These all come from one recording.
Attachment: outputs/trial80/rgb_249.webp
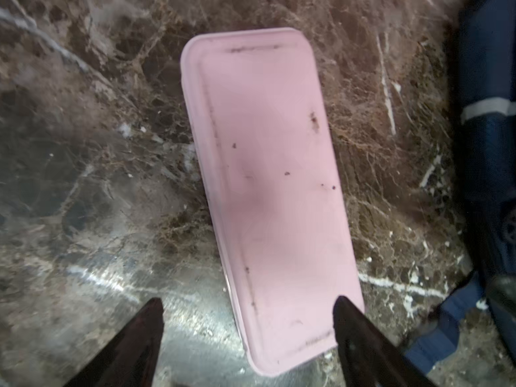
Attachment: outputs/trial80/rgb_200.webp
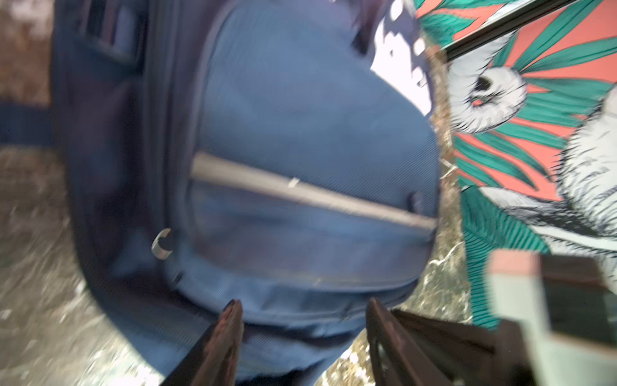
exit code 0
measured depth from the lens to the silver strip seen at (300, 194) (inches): 5
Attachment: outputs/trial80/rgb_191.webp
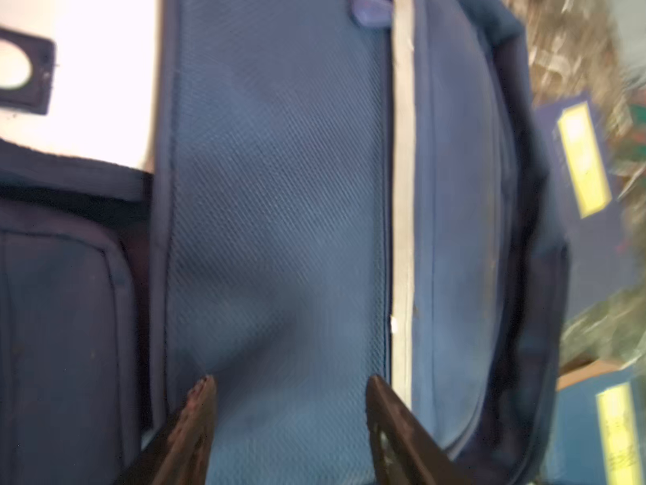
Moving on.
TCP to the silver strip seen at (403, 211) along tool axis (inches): 2
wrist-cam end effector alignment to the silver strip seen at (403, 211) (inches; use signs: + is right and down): +2, -2
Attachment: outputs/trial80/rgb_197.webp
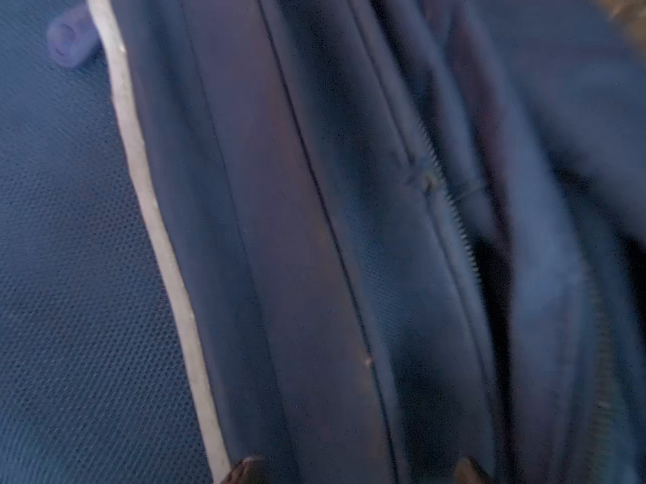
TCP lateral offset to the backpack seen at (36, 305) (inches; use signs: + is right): -4
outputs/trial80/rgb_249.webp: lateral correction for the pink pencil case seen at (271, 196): right
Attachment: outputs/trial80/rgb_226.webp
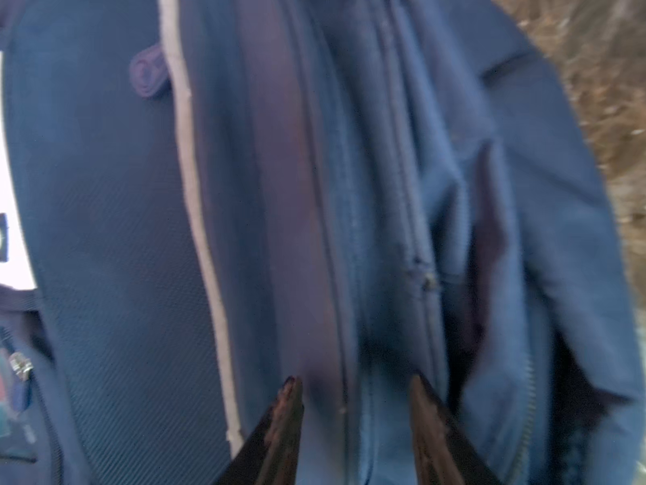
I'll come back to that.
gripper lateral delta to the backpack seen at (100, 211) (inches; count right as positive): -5
